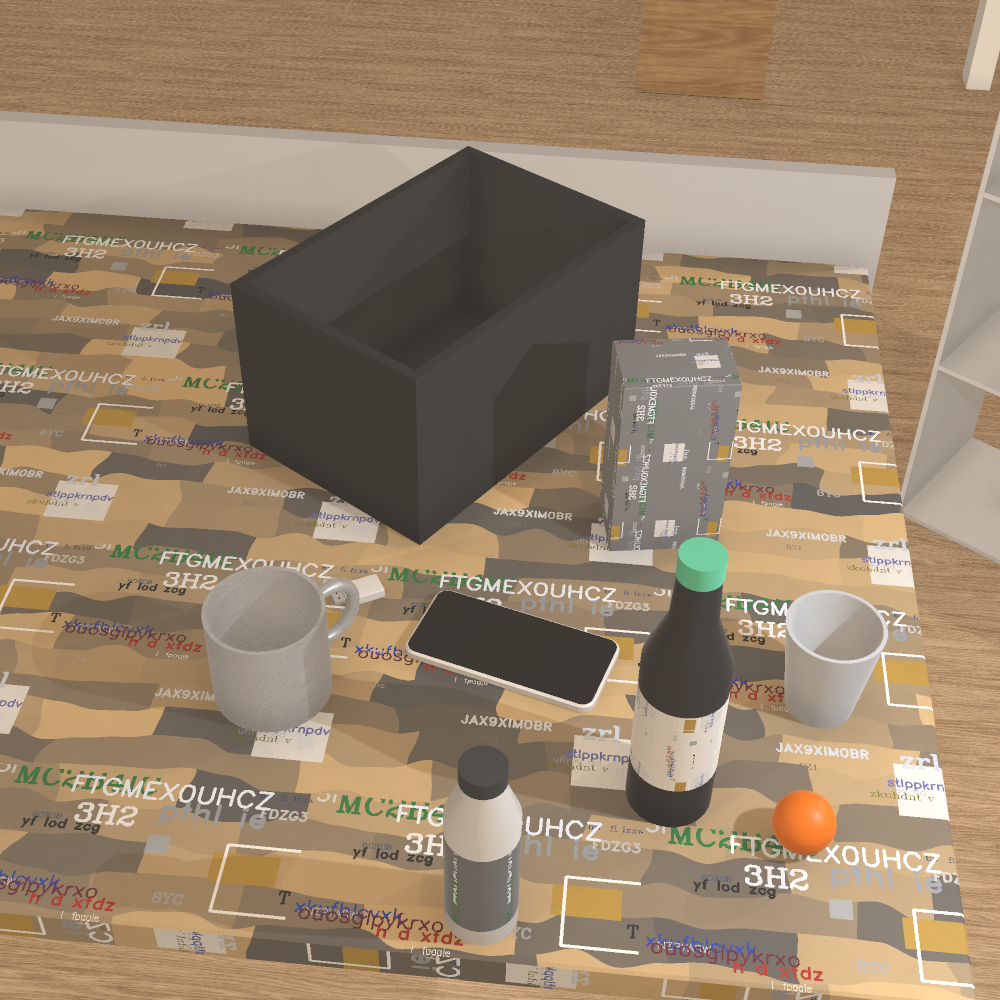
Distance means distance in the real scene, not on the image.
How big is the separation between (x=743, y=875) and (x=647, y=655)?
0.174 metres

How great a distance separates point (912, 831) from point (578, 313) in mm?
507

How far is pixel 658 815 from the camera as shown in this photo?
1025mm

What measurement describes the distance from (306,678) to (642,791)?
24.9 cm

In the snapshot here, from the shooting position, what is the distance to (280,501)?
127.4 cm

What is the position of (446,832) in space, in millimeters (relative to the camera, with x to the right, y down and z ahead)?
(-32, 200, 904)

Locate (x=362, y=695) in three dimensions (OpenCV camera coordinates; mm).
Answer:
(-102, 145, 1115)

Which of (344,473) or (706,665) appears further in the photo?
(344,473)

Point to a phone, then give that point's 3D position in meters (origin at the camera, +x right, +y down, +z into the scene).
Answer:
[513,650], at (0.010, 0.114, 1.140)

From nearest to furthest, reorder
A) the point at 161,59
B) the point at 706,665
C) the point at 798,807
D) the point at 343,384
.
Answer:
1. the point at 706,665
2. the point at 798,807
3. the point at 343,384
4. the point at 161,59

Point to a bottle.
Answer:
[482, 849]

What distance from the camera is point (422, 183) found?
4.417 ft

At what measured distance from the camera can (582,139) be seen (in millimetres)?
3516

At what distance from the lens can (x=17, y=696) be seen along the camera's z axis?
1109 mm

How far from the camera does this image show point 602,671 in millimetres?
1126

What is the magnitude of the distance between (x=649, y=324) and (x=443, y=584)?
0.412 meters

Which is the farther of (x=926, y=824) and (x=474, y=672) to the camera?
(x=474, y=672)

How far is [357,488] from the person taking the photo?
125.3 centimetres

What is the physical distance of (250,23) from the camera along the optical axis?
3.954 meters
